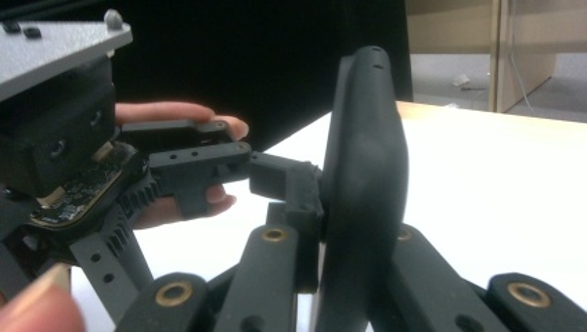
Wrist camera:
extra camera distance pixel x=378, y=35 compared to the case at x=360, y=187 ... 127.6 centimeters.
closer to camera (pixel x=508, y=78 vs pixel x=503, y=253) ... Pixel x=503, y=253.
camera depth of pixel x=371, y=309 ... 6.7 centimeters.
d(pixel x=503, y=253, the case at x=360, y=187) ... 24.6 centimeters.
lens-to-pixel x=431, y=86 distance ... 211.6 centimeters.
closest between pixel x=38, y=217 and pixel x=197, y=75 ... Pixel x=38, y=217.
